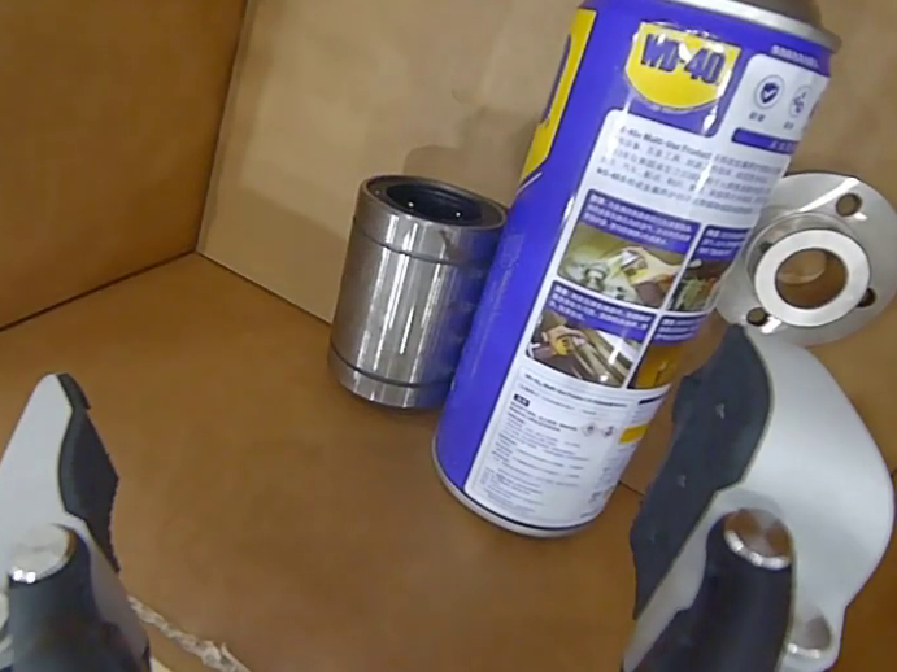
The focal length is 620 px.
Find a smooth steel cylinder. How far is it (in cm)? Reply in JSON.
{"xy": [421, 239], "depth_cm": 18.7}
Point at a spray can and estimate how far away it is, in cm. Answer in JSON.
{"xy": [692, 73], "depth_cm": 13.1}
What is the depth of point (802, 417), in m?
0.080
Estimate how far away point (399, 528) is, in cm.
19.4
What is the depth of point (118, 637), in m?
0.076
